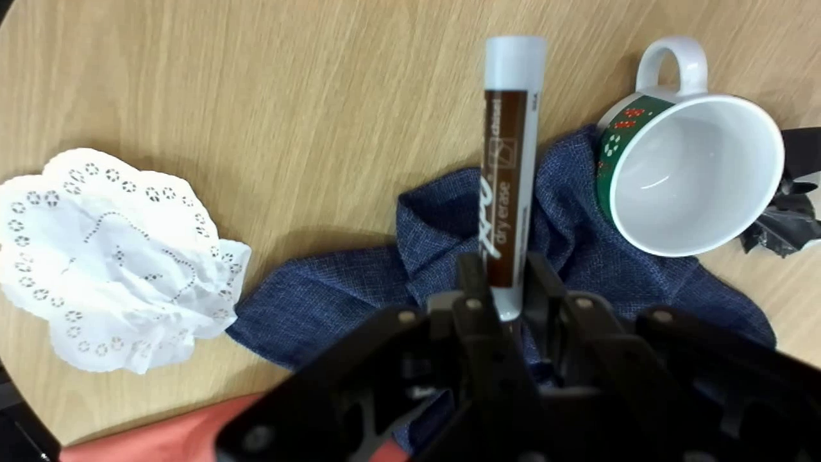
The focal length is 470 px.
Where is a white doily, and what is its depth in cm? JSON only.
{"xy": [121, 256], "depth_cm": 42.3}
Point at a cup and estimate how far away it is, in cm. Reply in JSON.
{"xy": [699, 176], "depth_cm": 39.1}
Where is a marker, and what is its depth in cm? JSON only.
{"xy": [507, 186], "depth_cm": 15.2}
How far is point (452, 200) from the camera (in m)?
0.411
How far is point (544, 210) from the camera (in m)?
0.404
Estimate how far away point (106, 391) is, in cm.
51.7
